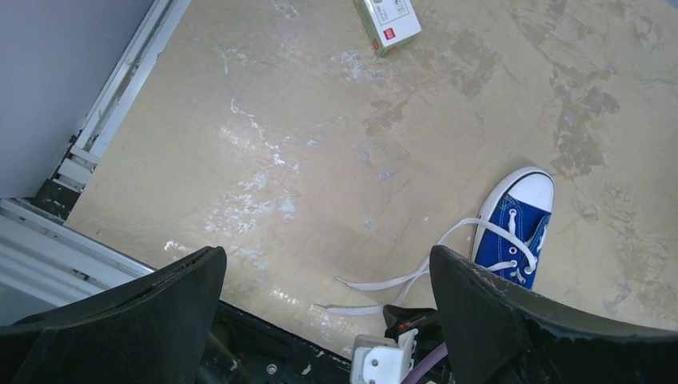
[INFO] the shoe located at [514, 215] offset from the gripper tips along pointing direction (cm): 20.8
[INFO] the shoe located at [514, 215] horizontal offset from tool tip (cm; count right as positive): 23.7
